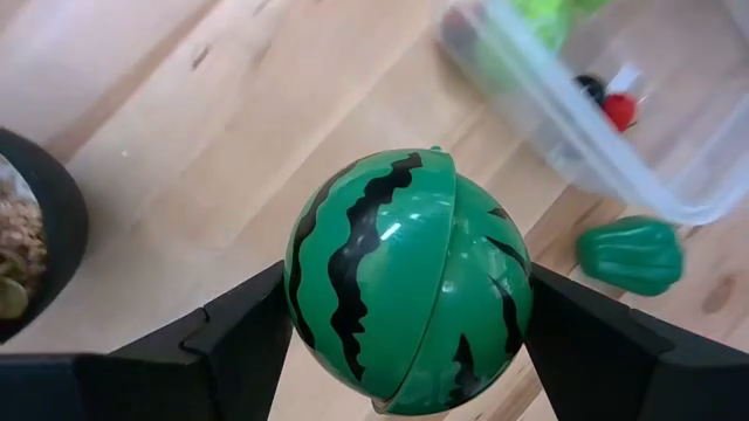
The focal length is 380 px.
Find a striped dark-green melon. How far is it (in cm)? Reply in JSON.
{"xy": [403, 281], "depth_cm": 7.4}
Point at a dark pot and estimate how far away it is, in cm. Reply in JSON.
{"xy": [28, 234], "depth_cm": 14.3}
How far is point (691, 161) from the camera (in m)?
0.261
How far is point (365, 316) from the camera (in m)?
0.075
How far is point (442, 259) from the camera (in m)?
0.074
